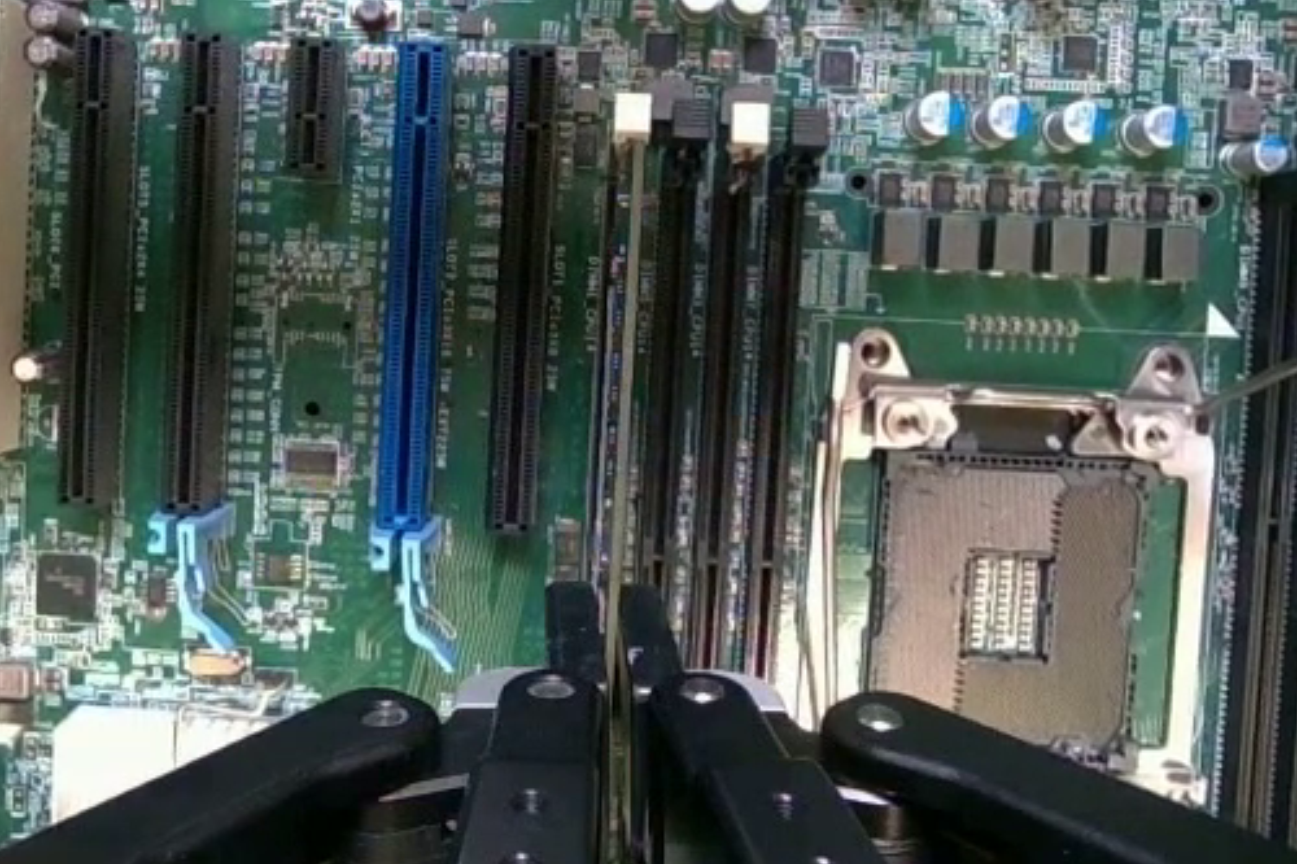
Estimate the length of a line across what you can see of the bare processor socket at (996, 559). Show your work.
Physical size ≈ 7.6 cm
Endpoints: (809, 551), (1206, 569)
Size in the image = √((1206 − 809)² + (569 − 551)²) = 397 px
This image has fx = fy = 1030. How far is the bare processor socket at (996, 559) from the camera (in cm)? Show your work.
Distance from the camera = focal length × physical size / size in the image = 1030 × 7.6 / 397 = 19.7 cm
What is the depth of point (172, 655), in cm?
20.1
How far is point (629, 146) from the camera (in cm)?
18.3
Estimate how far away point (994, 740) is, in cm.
9.9
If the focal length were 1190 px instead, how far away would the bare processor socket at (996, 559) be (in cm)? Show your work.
Distance from the camera = focal length × physical size / size in the image = 1190 × 7.6 / 397 = 22.8 cm
